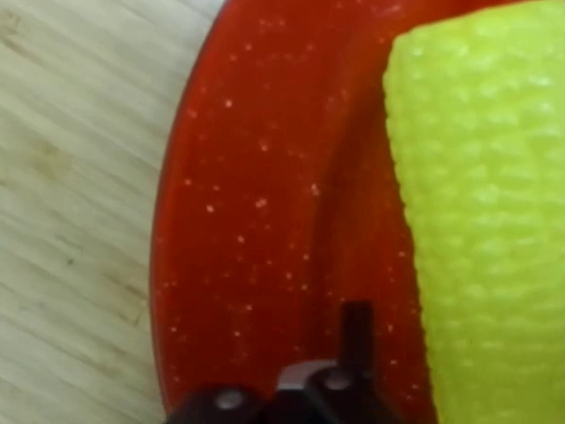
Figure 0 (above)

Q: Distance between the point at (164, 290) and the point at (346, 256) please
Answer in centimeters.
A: 4.3 centimetres
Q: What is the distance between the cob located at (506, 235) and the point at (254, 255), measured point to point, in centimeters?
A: 5.8 centimetres
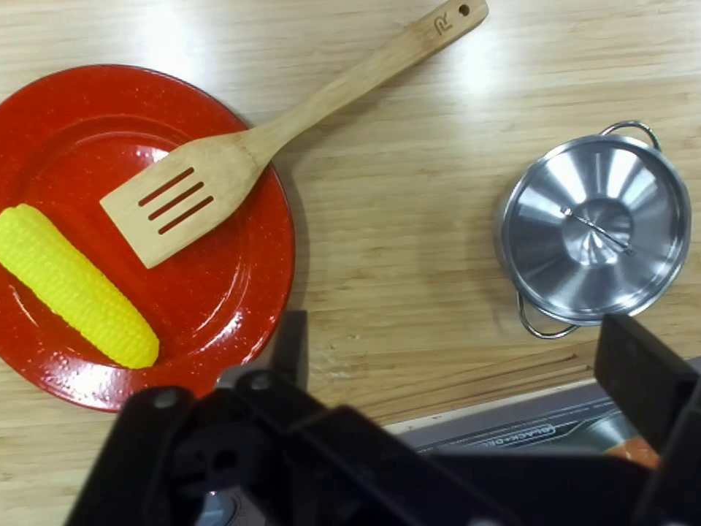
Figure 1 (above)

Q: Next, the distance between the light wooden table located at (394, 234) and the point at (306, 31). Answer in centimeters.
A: 15.7 centimetres
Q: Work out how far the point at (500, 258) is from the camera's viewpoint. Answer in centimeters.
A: 36.2 centimetres
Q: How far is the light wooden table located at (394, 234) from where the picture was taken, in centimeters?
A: 40.2 centimetres
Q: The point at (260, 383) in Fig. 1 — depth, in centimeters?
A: 11.4 centimetres
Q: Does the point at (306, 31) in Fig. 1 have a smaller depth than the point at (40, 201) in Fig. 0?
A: no
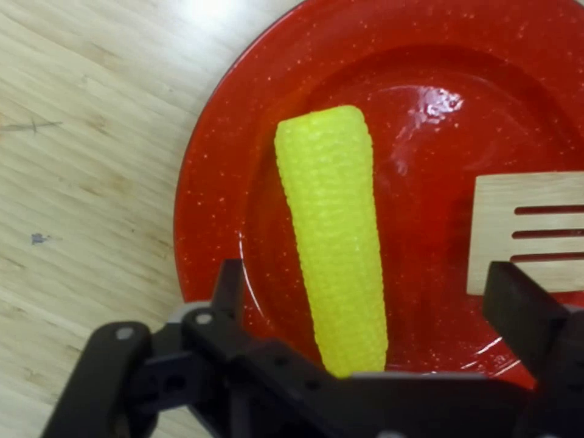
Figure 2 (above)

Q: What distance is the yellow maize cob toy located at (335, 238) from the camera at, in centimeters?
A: 20.4 centimetres
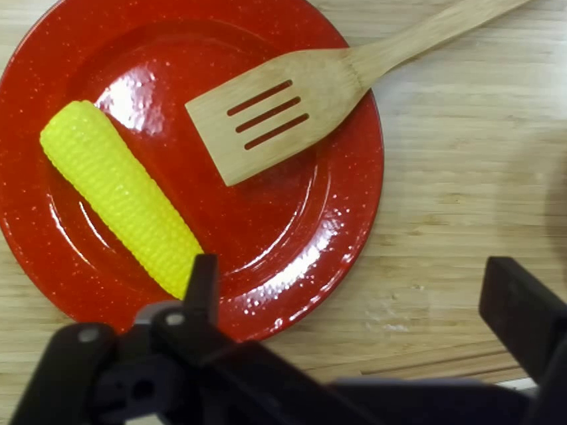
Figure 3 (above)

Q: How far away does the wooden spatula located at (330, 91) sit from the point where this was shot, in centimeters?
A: 30.6 centimetres
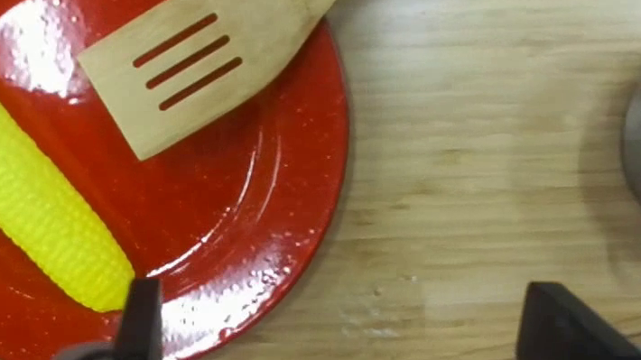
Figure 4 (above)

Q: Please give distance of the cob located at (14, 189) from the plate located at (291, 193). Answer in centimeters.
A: 13.5 centimetres
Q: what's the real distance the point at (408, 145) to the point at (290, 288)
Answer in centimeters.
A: 9.8 centimetres
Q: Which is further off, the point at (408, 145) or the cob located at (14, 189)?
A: the point at (408, 145)
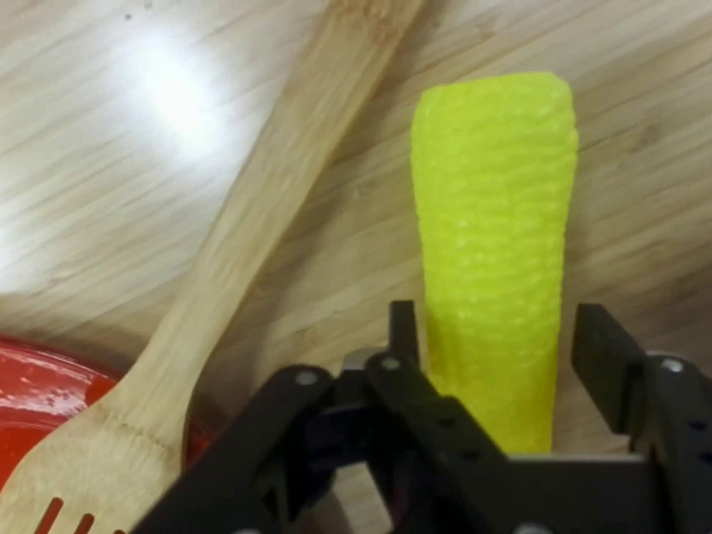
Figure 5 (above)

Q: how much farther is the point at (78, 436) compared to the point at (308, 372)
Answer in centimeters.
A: 6.3 centimetres
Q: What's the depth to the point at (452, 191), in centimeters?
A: 14.4 centimetres
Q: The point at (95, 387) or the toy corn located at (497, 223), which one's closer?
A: the toy corn located at (497, 223)
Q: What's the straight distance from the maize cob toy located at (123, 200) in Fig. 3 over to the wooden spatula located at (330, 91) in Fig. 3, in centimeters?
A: 14.4 centimetres
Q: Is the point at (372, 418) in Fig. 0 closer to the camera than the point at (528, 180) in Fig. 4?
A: yes
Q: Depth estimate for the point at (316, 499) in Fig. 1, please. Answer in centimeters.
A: 9.7 centimetres
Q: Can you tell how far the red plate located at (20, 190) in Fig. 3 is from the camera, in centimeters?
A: 30.7 centimetres
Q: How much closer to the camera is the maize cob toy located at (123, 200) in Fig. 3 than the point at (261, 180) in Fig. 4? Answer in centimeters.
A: 5.4 centimetres
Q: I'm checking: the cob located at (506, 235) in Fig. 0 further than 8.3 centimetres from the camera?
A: yes
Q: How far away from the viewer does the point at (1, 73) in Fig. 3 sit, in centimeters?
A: 31.4 centimetres
